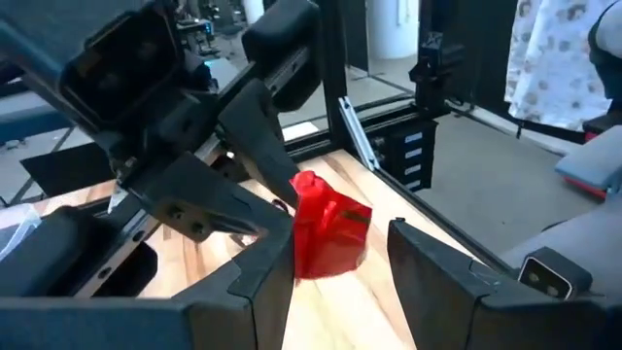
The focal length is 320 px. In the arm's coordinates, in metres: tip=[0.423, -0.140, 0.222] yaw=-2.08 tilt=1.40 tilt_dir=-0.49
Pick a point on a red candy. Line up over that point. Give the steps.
Red candy: pixel (333, 218)
Spot straight below the gripper: (342, 232)
Error right in the picture ~ -0.002 m
Error up in the picture ~ -0.001 m
Picture right, in the arm's axes = (cos(yaw), sin(yaw)) = (cos(-2.08), sin(-2.08)) = (-0.487, -0.873)
Picture up, in the arm's axes = (-sin(yaw), cos(yaw)) = (0.873, -0.487)
Move = error right * picture right + error up * picture up = -0.002 * (-0.487, -0.873) + (-0.001) * (0.873, -0.487) = (0.000, 0.002) m
Target = tip + move = (0.423, -0.140) + (0.000, 0.002) = (0.423, -0.138) m
Distance to move = sqrt(0.000**2 + 0.002**2) = 0.002 m
Already lined up (within 0.02 m)? 0.002 < 0.02, so yes
